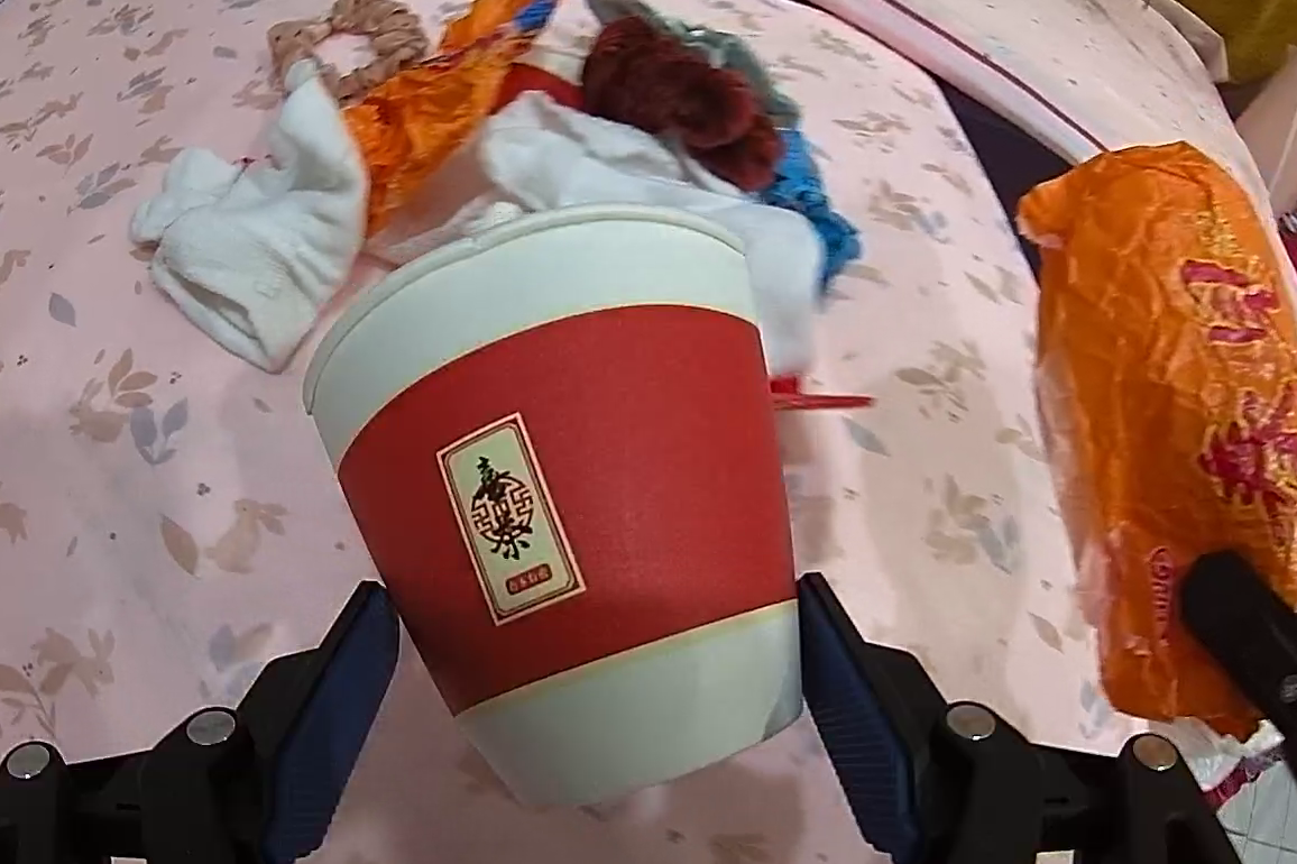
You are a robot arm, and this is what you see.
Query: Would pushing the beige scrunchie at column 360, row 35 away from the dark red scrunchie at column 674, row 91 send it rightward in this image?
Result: no
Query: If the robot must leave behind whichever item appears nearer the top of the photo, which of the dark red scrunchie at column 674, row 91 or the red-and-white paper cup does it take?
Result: the red-and-white paper cup
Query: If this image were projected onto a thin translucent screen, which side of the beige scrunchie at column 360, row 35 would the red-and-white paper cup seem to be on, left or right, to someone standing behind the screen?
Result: left
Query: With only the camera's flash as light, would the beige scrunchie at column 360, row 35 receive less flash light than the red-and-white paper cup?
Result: yes
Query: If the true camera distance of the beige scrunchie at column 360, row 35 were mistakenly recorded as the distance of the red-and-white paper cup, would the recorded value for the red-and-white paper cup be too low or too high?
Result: too high
